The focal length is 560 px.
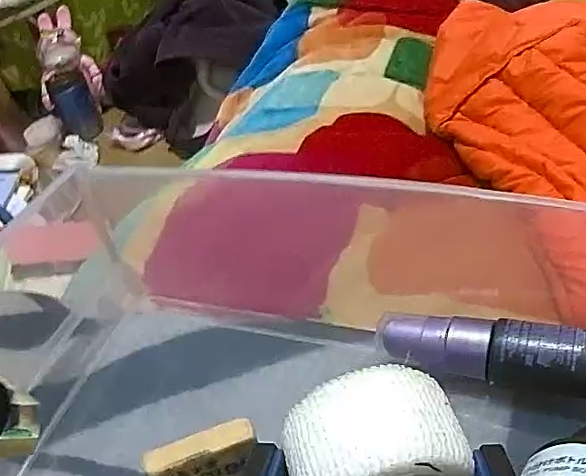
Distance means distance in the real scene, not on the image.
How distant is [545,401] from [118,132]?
0.985 m

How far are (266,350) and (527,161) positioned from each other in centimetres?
25.1

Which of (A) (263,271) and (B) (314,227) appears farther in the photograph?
(A) (263,271)

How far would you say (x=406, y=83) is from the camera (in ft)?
1.923

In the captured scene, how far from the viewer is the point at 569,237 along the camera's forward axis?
170mm

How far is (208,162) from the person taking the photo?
53.0 cm

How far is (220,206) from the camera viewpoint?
22.4 centimetres

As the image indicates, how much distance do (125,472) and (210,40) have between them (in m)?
0.779

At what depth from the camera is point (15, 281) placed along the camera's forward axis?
0.216 m

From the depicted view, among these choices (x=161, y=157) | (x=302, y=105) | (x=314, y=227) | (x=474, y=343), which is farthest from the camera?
(x=161, y=157)

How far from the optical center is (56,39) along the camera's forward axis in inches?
41.19

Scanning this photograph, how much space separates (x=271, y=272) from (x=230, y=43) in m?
0.711

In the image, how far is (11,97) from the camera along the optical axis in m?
1.766

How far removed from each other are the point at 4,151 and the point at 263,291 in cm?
178.6

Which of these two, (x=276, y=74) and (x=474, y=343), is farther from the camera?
(x=276, y=74)

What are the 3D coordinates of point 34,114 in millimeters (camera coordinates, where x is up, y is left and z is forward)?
(464, 923, 1827)

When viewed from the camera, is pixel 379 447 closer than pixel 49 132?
Yes

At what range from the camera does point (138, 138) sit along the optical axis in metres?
0.988

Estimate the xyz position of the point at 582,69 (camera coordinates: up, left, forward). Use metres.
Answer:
(0.147, -0.230, 0.403)

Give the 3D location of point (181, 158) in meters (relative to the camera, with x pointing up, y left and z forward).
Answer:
(0.136, 0.188, 0.928)

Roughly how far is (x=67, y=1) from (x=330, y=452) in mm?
1670

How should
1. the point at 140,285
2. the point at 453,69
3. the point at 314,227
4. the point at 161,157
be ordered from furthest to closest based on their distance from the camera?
the point at 161,157 → the point at 453,69 → the point at 140,285 → the point at 314,227

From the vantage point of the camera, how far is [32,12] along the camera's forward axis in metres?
1.507
